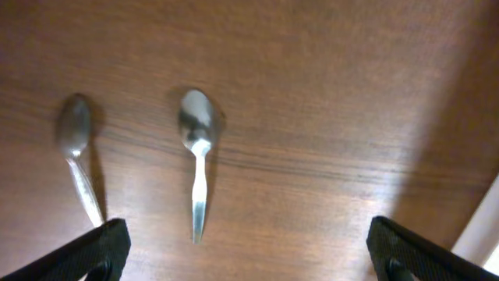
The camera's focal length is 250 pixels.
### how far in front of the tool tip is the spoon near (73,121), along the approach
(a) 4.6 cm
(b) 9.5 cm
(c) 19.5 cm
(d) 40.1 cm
(b)

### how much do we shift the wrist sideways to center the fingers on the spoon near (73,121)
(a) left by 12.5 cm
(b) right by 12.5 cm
(a)

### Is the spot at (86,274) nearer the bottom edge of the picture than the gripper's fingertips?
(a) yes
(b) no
(a)

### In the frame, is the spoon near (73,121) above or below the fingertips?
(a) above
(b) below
(a)

